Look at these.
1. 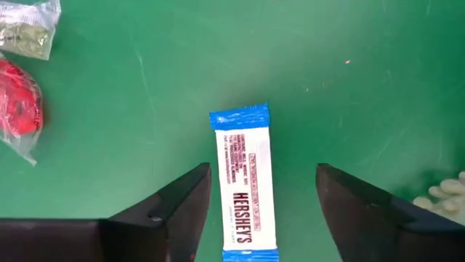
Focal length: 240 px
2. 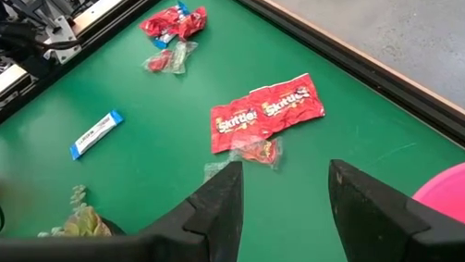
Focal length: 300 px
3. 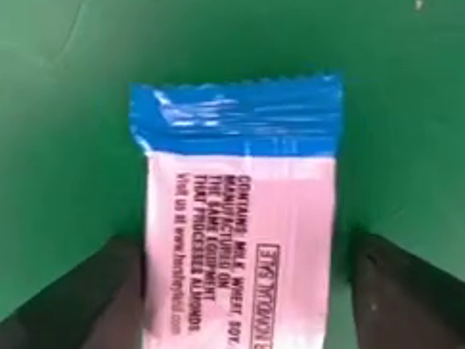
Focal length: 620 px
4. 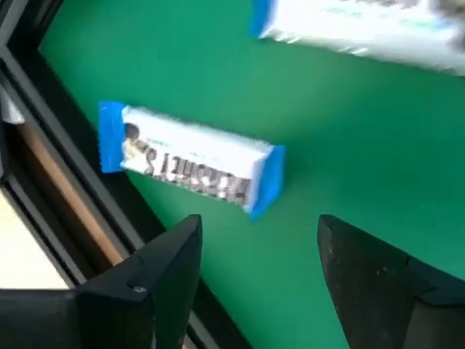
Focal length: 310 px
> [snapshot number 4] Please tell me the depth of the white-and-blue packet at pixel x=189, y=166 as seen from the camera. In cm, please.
13.4 centimeters
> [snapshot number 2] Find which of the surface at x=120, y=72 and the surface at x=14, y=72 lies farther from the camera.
the surface at x=14, y=72
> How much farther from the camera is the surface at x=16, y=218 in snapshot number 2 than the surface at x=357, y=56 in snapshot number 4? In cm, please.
36.7 centimeters
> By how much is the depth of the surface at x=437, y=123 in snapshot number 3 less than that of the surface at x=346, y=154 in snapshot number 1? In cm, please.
3.2 centimeters
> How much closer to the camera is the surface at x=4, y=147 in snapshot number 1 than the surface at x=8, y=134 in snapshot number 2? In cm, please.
45.3 centimeters
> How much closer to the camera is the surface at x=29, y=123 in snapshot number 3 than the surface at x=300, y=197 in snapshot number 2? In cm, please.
22.2 centimeters
